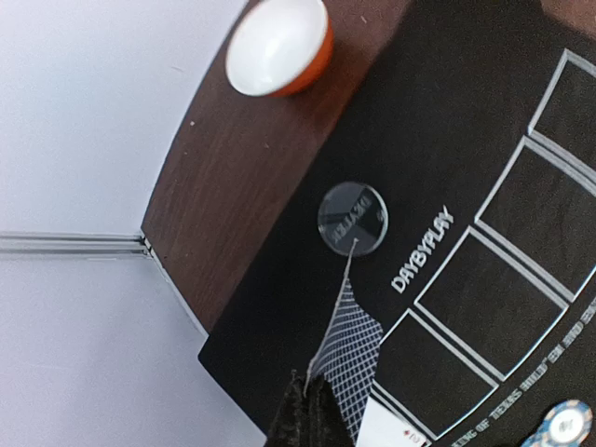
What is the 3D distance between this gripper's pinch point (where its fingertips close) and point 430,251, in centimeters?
16.2

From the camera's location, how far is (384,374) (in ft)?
0.777

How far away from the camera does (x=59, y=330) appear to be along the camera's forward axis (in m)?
0.296

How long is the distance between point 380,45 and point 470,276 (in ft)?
0.710

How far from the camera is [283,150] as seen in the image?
0.310 m

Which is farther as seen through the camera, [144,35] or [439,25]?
[144,35]

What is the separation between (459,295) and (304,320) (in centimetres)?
13.9

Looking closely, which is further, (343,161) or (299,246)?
(299,246)

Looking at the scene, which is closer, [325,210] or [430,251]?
[430,251]

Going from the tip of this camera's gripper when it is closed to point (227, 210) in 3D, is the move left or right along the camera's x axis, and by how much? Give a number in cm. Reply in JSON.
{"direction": "left", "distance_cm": 9.2}

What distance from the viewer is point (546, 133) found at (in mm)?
168

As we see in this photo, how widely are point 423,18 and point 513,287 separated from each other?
22.8 cm

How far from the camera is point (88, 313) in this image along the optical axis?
34.8cm

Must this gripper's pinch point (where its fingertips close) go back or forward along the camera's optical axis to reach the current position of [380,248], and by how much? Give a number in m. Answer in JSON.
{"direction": "forward", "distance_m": 0.150}

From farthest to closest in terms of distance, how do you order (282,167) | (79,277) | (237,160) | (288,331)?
(79,277) → (237,160) → (282,167) → (288,331)

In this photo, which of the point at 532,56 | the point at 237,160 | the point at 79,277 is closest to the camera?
the point at 532,56

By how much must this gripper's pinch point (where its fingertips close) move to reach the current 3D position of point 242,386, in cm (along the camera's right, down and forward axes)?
(-7.2, 11.8, 22.1)

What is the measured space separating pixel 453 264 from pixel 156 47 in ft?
1.414

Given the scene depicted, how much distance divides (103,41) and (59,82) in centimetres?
7.7

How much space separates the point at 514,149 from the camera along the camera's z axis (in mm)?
183

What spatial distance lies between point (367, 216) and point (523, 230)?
0.121 metres

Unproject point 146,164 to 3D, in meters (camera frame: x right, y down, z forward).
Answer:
(-0.250, -0.107, 0.438)

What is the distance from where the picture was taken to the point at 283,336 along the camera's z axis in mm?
291

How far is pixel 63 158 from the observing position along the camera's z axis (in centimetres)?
33.8

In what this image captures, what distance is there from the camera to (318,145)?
0.286 meters

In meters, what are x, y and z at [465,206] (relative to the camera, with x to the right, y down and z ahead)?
(0.114, -0.019, 0.206)

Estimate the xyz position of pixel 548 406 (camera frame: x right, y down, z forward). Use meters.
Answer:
(0.177, 0.128, 0.159)
